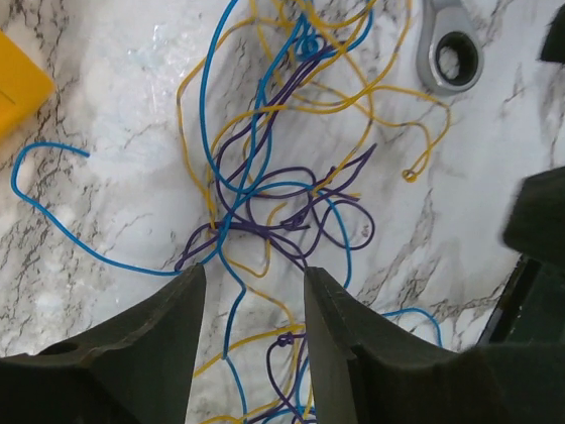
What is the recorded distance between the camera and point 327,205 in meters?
0.214

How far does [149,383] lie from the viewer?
84mm

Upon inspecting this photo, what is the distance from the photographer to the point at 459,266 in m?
0.242

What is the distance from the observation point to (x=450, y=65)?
22.9 centimetres

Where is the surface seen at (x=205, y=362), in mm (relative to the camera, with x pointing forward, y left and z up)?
(201, 40, -78)

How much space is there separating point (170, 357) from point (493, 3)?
0.847 feet

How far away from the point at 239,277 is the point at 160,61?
0.365 feet

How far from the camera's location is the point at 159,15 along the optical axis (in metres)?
0.184

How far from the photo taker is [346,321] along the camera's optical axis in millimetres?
92

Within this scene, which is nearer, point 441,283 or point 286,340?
point 286,340

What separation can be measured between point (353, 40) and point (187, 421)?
0.218m

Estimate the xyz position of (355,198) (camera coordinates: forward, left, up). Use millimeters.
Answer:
(219, -40, 7)

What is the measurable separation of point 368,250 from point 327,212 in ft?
0.111

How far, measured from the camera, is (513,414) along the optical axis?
0.031 m

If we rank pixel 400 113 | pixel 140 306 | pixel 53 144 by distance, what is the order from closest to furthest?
pixel 140 306 → pixel 53 144 → pixel 400 113

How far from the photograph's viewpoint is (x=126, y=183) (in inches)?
7.28

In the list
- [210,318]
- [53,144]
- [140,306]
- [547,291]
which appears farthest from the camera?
[547,291]

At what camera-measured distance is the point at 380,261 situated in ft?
0.741

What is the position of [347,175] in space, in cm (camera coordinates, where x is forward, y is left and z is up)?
(21.6, -3.5, 2.0)

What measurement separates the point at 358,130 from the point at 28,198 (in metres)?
0.165

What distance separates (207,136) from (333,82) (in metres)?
0.073

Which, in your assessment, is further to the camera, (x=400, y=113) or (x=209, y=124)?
(x=400, y=113)
